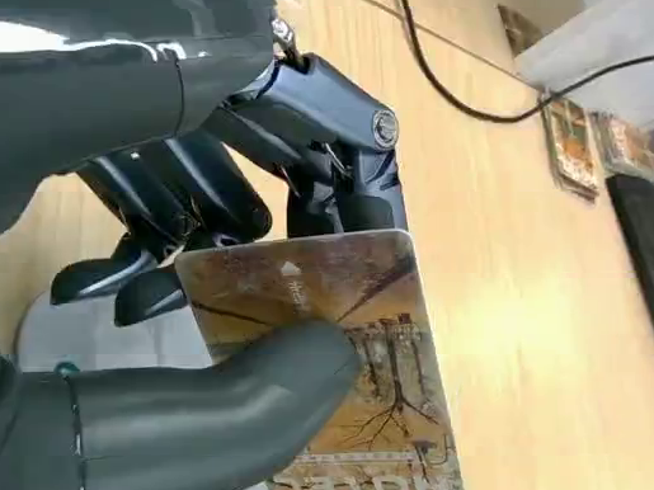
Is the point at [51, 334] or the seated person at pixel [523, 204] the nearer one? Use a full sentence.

The camera can't see the seated person from here.

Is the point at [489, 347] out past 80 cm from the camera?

no

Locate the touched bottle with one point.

I don't see the touched bottle anywhere in the frame.

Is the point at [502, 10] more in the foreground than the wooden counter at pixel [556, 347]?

no

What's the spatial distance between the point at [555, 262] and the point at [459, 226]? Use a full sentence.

The estimated distance from the point at [459, 226] to the point at [555, 262] is 10.8 cm.

